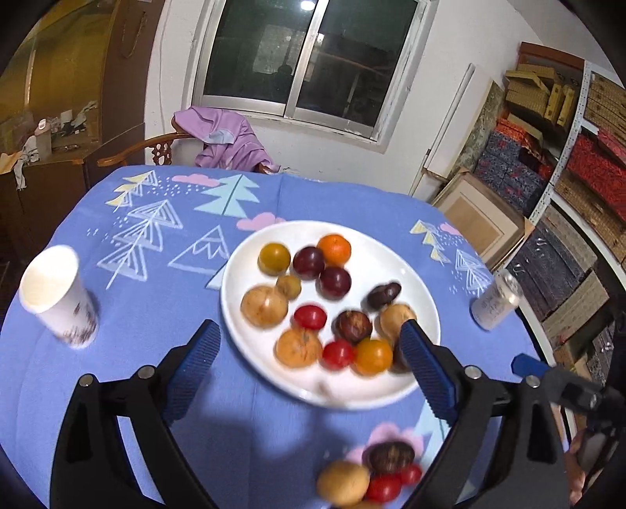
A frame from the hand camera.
The range from the camera to the spot at pixel [484, 322] is 0.315 metres.
The estimated depth of the spot at pixel [258, 438] from the camera is 0.156 metres.
The spot at pixel [333, 176] has a depth from the camera of 1.372 metres.
The spot at pixel [407, 222] is at a depth of 0.511 metres.
